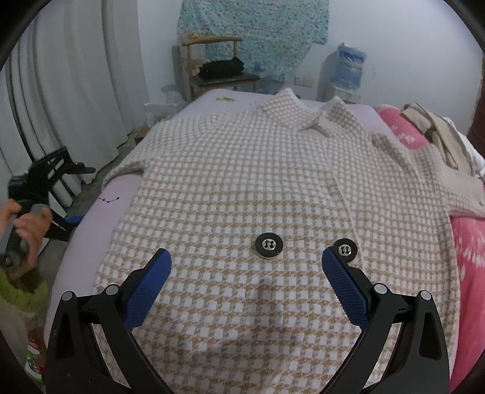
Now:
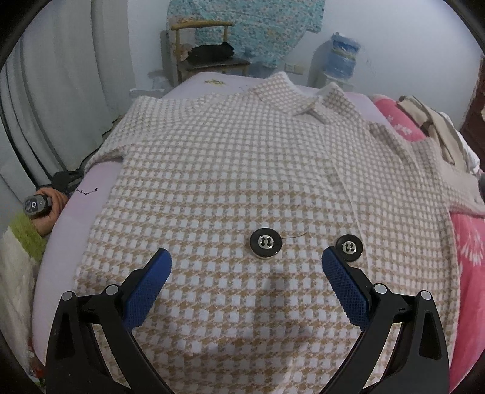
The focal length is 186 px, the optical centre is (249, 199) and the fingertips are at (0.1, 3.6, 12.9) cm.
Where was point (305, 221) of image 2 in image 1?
[305, 227]
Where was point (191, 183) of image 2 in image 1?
[205, 194]
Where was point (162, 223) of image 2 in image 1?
[179, 228]
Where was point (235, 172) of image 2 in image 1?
[244, 184]
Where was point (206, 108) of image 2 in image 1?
[218, 126]
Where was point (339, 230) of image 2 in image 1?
[336, 235]
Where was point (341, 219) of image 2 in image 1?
[339, 225]
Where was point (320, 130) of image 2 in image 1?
[323, 144]
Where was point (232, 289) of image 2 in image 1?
[238, 284]
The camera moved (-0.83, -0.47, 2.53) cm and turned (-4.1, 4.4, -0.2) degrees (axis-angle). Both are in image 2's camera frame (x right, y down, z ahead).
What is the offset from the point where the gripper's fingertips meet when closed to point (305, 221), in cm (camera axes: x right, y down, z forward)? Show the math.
Same point in image 1: (305, 227)
Lens distortion: small
Corrected for the turn = (305, 227) rotated by (4.1, -4.4, 0.2) degrees = (289, 213)
Disparity in x = 289 - 305 = -16 px
Pixels from centre = 289 - 249 = 40 px
Depth = (focal length * move right - pixels from centre * move ahead) / disparity = (186 * (-0.83) - 40 * 2.53) / (-16) = (-154.38 - 101.2) / (-16) = -255.58 / (-16) = 16.0 cm
Right of the camera ≈ 5.0 cm
Down from the camera ≈ 1.9 cm
From the fingertips = (right, down, depth) - fingertips = (5.0, 1.9, 16.0) - (0.1, 3.6, 12.9) = (4.9, -1.7, 3.1) cm
Between the fingers? no
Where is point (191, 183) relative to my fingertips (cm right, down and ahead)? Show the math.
Same point in image 1: (205, 194)
Lens distortion: small
Corrected for the turn = (205, 194) rotated by (4.1, -4.4, 0.2) degrees = (189, 180)
Disparity in y = 180 - 183 = -3 px, too small to triangulate
Depth ≈ 18.5 cm
Right of the camera ≈ -5.9 cm
Down from the camera ≈ -1.7 cm
From the fingertips = (right, down, depth) - fingertips = (-5.9, -1.7, 18.5) - (0.1, 3.6, 12.9) = (-6.0, -5.3, 5.6) cm
Between the fingers? no
